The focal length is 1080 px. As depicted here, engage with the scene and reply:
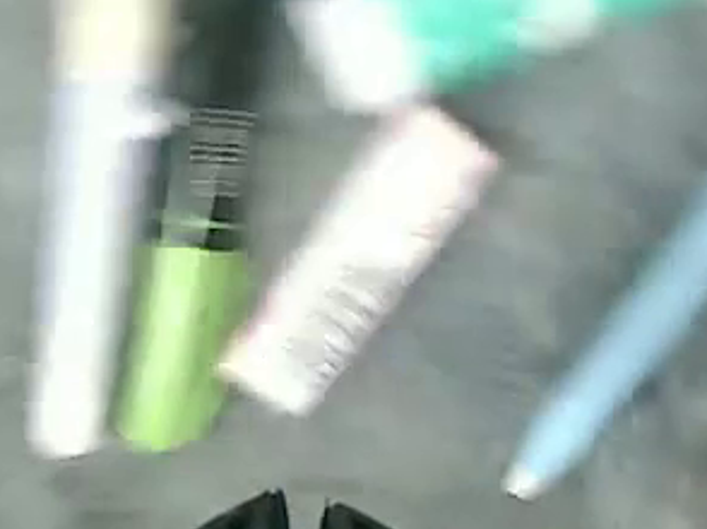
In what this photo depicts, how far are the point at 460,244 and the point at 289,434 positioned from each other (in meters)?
0.050

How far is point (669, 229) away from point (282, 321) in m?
0.074

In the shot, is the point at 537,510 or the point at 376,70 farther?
the point at 537,510

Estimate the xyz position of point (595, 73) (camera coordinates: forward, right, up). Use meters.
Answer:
(0.195, 0.043, 0.034)

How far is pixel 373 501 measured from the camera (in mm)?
214

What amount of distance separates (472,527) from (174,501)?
0.197 ft

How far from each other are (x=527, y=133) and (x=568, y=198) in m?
0.014

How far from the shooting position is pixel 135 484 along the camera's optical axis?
0.696 ft

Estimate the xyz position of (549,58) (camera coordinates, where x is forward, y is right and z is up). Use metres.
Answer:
(0.195, 0.035, 0.036)

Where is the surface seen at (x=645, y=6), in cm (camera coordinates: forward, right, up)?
(19.1, 5.1, 4.4)

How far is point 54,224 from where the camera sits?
200mm

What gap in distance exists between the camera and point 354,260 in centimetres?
18.7

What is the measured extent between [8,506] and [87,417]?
0.026m

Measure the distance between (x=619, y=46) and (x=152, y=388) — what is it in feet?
0.343

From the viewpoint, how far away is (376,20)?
0.179 m

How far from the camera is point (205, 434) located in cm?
21.0

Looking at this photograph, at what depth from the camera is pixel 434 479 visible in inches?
8.35

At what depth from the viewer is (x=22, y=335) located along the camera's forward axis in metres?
0.205

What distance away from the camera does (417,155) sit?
0.600 feet

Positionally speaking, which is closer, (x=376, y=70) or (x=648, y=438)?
(x=376, y=70)
